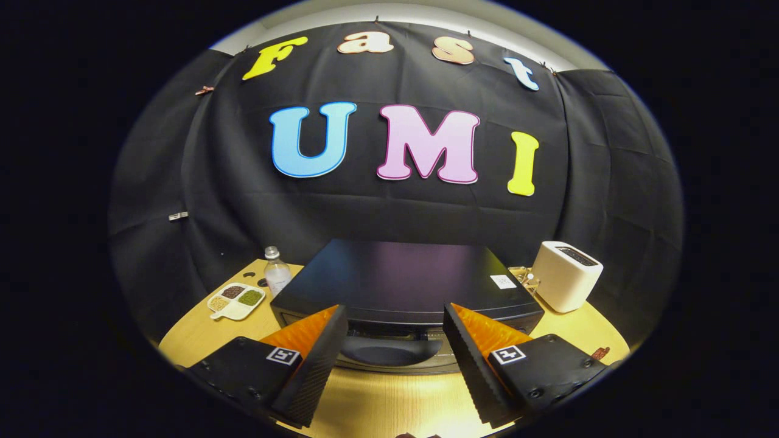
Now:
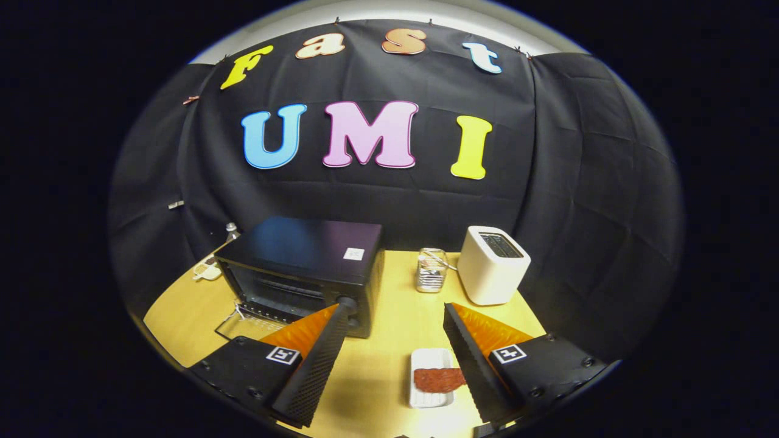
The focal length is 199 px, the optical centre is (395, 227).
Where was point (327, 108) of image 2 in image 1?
[383, 110]
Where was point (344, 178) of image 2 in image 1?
[399, 193]
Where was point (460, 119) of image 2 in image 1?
[514, 135]
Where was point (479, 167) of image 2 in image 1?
[530, 184]
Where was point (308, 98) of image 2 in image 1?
[358, 97]
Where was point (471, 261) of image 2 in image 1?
[556, 273]
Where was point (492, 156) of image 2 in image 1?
[538, 172]
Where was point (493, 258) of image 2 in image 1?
[582, 268]
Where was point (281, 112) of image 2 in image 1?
[324, 109]
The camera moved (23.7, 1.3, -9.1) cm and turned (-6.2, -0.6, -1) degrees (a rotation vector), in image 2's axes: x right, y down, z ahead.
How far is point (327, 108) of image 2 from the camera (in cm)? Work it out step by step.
Same point in image 1: (383, 110)
Lens distortion: too large to triangulate
Estimated depth ≈ 62.5 cm
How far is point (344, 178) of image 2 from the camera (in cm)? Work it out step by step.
Same point in image 1: (399, 193)
Lens distortion: too large to triangulate
Estimated depth ≈ 75.4 cm
